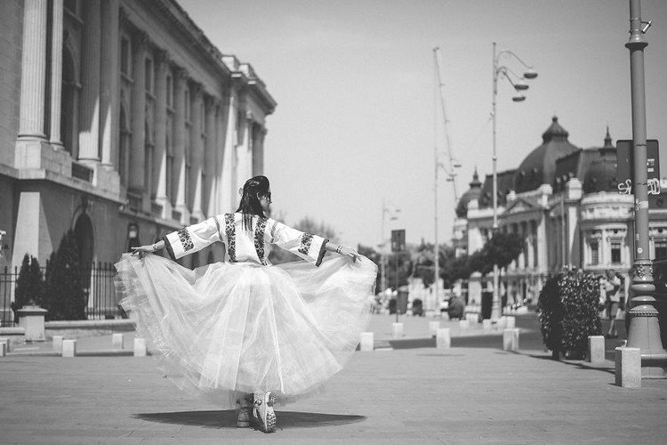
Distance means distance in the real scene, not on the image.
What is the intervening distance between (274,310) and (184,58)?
52.9 metres

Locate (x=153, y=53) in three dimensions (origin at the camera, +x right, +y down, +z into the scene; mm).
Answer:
(-10230, -9573, 53469)

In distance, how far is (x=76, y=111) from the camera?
3922 cm

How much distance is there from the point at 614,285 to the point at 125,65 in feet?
92.7

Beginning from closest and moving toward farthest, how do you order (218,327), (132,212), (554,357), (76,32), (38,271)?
(218,327)
(554,357)
(38,271)
(76,32)
(132,212)

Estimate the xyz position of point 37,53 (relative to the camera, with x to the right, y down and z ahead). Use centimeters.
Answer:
(-1019, -581, 3244)

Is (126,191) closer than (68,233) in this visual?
No

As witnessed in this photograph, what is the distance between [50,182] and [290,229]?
84.5ft

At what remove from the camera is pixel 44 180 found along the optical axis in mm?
32469

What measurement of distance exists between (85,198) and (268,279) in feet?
97.1

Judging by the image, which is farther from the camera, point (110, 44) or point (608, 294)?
point (110, 44)

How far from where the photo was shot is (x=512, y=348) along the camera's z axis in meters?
23.4

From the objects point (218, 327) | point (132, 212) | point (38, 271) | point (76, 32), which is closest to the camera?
point (218, 327)

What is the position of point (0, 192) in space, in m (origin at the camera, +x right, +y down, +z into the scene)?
(-11.05, -0.99, 31.22)

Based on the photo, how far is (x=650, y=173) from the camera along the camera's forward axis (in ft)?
49.5

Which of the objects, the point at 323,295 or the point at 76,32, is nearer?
the point at 323,295

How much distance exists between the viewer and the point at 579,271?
1812cm

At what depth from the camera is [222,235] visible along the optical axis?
894 centimetres

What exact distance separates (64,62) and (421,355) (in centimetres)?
2332

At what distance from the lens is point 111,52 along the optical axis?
4141cm

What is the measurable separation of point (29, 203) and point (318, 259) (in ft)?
84.0

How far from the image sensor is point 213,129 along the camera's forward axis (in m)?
69.2

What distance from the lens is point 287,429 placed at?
8.65m
